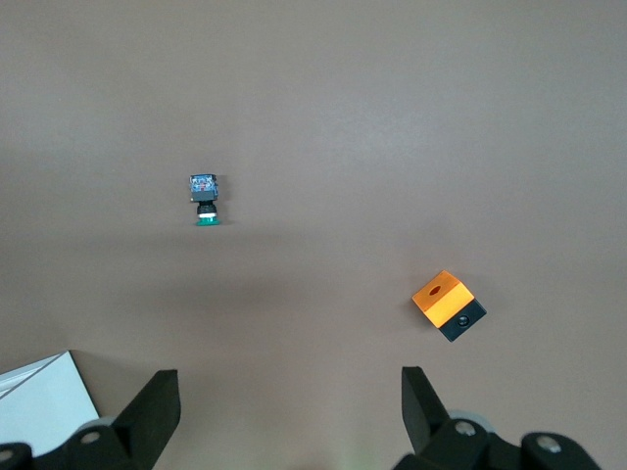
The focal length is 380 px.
Query: Depth of the point at (x=560, y=317) from the viewer?
[a] 64 cm [b] 129 cm
Result: a
Query: Please estimate how far the point at (x=321, y=330) lies from the point at (x=560, y=317).
[a] 41 cm [b] 154 cm [c] 300 cm [d] 79 cm
Result: a
Query: I need the actual distance from the point at (x=325, y=77) to the point at (x=331, y=281), not the on-screen one.
[a] 16 cm [b] 32 cm [c] 4 cm [d] 8 cm
Result: b
Query: camera to the point at (x=321, y=330) distance pls
[a] 116 cm [b] 64 cm
Result: b
Query: From the camera, how far is the point at (x=265, y=126)?
[a] 59 cm [b] 123 cm [c] 259 cm
Result: a
